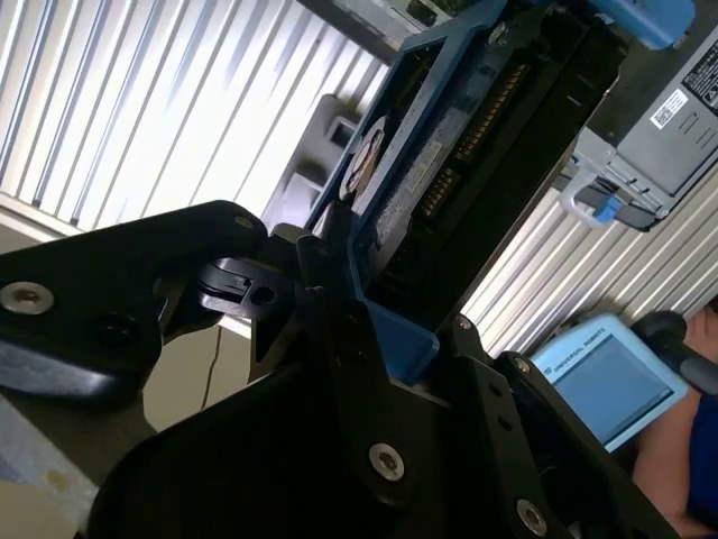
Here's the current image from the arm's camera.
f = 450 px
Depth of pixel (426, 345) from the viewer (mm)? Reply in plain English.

Pixel (426, 345) appears at a camera distance of 114 mm.

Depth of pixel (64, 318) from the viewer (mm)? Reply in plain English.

Pixel (64, 318) appears at a camera distance of 66 mm.

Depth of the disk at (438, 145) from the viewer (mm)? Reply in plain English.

The disk at (438, 145) appears at a camera distance of 118 mm.

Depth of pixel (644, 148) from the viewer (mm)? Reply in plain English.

Pixel (644, 148) appears at a camera distance of 325 mm.

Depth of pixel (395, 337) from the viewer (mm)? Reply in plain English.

Pixel (395, 337) appears at a camera distance of 113 mm.

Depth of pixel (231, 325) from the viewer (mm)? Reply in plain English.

Pixel (231, 325) appears at a camera distance of 556 mm.

